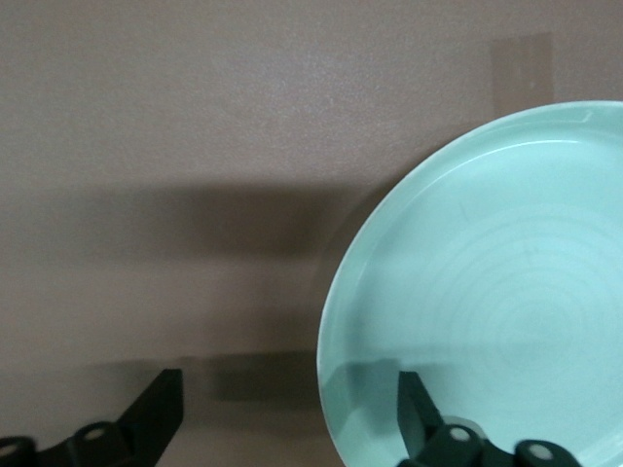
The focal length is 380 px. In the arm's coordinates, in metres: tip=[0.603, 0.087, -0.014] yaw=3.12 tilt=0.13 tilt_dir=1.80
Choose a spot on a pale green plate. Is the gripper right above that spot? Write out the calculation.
Pale green plate: pixel (479, 282)
Spot straight below the gripper: (290, 380)
Error right in the picture ≈ 0.077 m
Error up in the picture ≈ 0.045 m
Picture right, in the arm's axes = (cos(yaw), sin(yaw)) = (cos(3.12), sin(3.12)) = (-1.000, 0.022)
Picture up, in the arm's axes = (-sin(yaw), cos(yaw)) = (-0.022, -1.000)
Move = error right × picture right + error up × picture up = 0.077 × (-1.000, 0.022) + 0.045 × (-0.022, -1.000) = (-0.078, -0.043) m
Target = tip + move = (0.603, 0.087) + (-0.078, -0.043) = (0.525, 0.044) m
Distance to move = √((-0.078)² + (-0.043)²) = 0.089 m
Lined up (within 0.02 m)? 0.089 ≥ 0.02, so no
